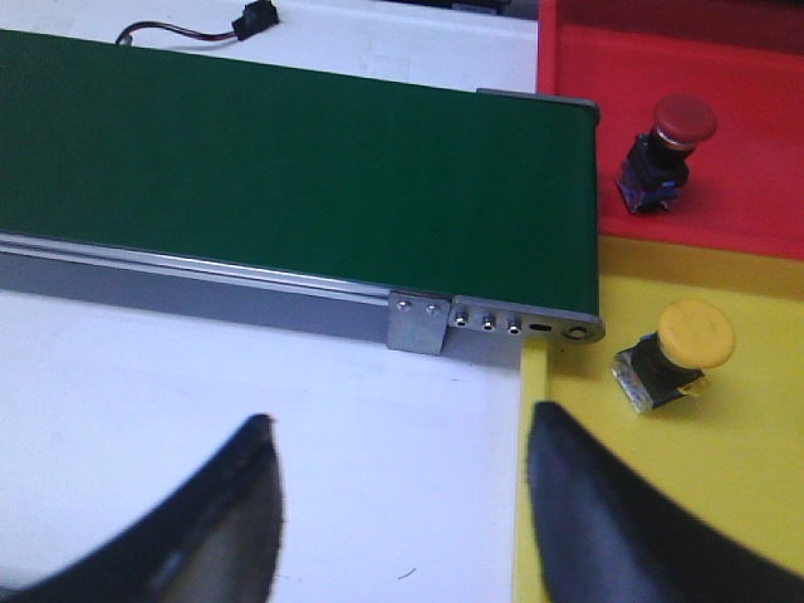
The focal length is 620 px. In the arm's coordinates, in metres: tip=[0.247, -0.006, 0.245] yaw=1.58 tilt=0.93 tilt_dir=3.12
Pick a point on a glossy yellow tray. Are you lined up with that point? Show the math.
Glossy yellow tray: pixel (721, 451)
Spot straight below the gripper: (394, 601)
Offset right in the picture ~ 0.189 m
Offset up in the picture ~ 0.075 m
Picture right, in the arm's axes = (cos(yaw), sin(yaw)) = (cos(1.58), sin(1.58)) = (-0.009, 1.000)
Picture up, in the arm's axes = (-sin(yaw), cos(yaw)) = (-1.000, -0.009)
Move = offset right * picture right + offset up * picture up = 0.189 * (-0.009, 1.000) + 0.075 * (-1.000, -0.009) = (-0.077, 0.188) m
Target = tip + move = (0.247, -0.006) + (-0.077, 0.188) = (0.170, 0.182) m
Distance to move = sqrt((-0.077)**2 + 0.188**2) = 0.203 m
Lined up (within 0.02 m)? 0.203 >= 0.02, so no
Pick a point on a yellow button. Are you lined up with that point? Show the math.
Yellow button: pixel (696, 333)
Spot straight below the gripper: (394, 601)
Offset right in the picture ~ 0.152 m
Offset up in the picture ~ 0.113 m
Picture right, in the arm's axes = (cos(yaw), sin(yaw)) = (cos(1.58), sin(1.58)) = (-0.009, 1.000)
Picture up, in the arm's axes = (-sin(yaw), cos(yaw)) = (-1.000, -0.009)
Move = offset right * picture right + offset up * picture up = 0.152 * (-0.009, 1.000) + 0.113 * (-1.000, -0.009) = (-0.114, 0.151) m
Target = tip + move = (0.247, -0.006) + (-0.114, 0.151) = (0.133, 0.145) m
Distance to move = sqrt((-0.114)**2 + 0.151**2) = 0.189 m
Lined up (within 0.02 m)? 0.189 >= 0.02, so no
